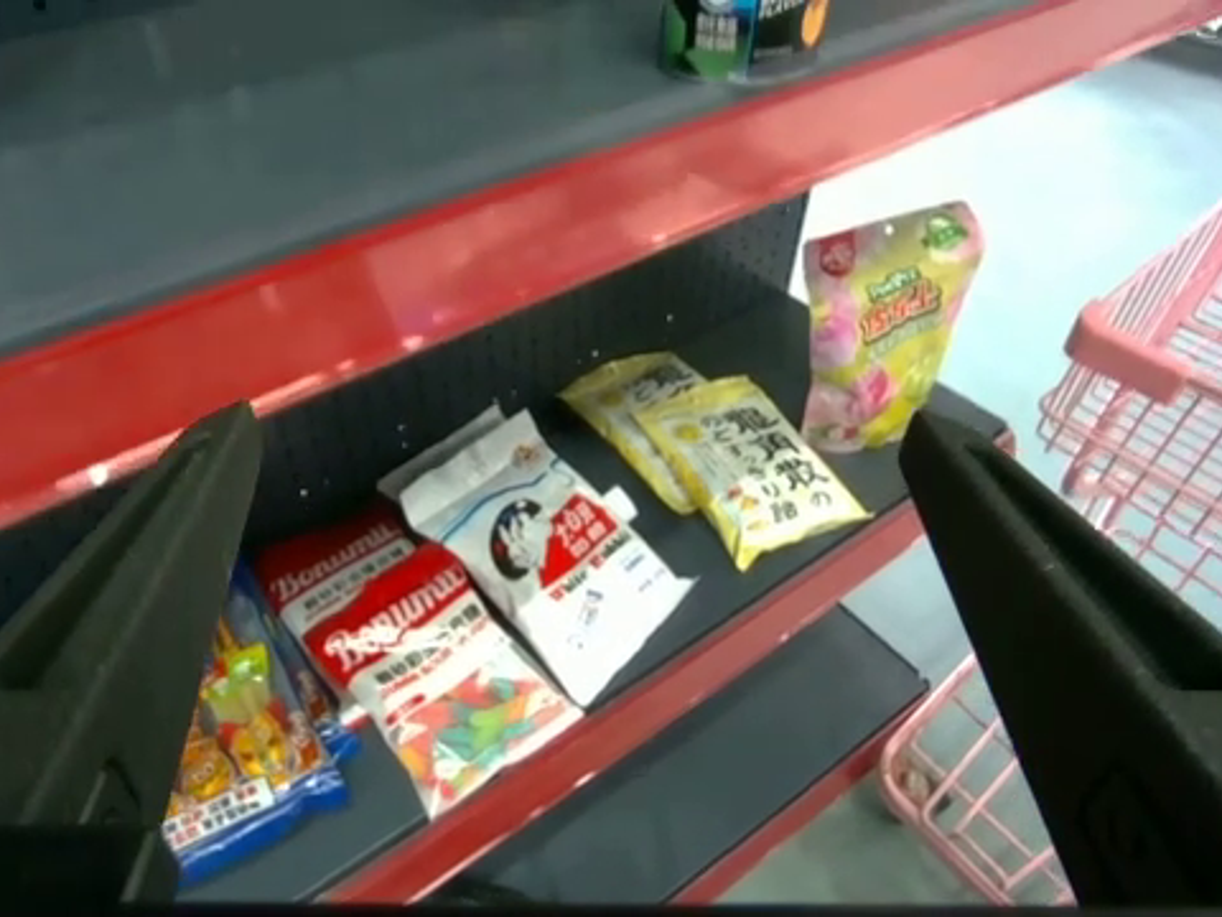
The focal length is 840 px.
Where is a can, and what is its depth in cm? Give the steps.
Location: (709, 49)
Edges: (663, 42), (818, 42)
Span in pixels = 818 - 663 = 155 px
Real span ≈ 6.0 cm
Distance = focal length * real span / span in pixels = 840 * 6.0 / 155 = 32.5 cm
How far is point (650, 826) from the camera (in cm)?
92.8
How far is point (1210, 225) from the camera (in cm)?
63.5
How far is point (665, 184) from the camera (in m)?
0.312
